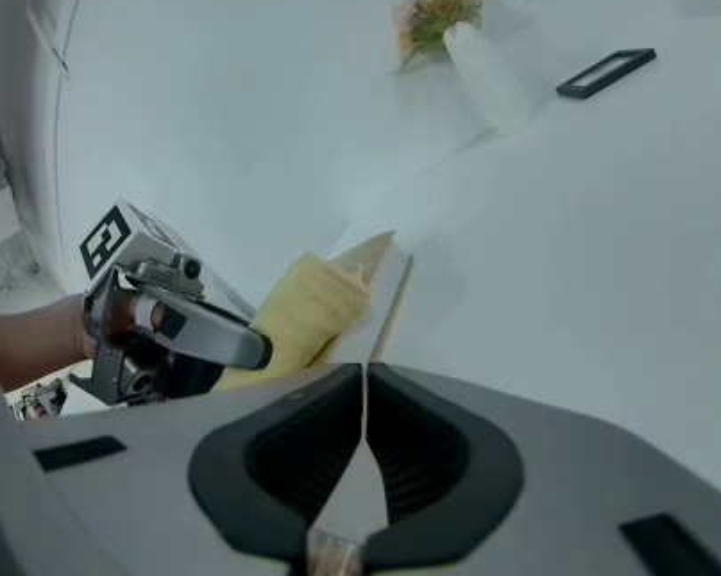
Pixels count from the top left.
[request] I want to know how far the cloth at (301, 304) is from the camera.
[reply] 18.4 centimeters
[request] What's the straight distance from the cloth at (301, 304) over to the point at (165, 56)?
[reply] 93.7 centimeters
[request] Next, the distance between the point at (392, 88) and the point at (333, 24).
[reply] 19.3 centimeters
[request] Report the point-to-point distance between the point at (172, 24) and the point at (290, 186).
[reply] 61.8 centimeters
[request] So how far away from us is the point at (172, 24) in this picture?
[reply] 45.0 centimeters
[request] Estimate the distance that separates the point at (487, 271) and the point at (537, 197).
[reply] 10.0 centimeters
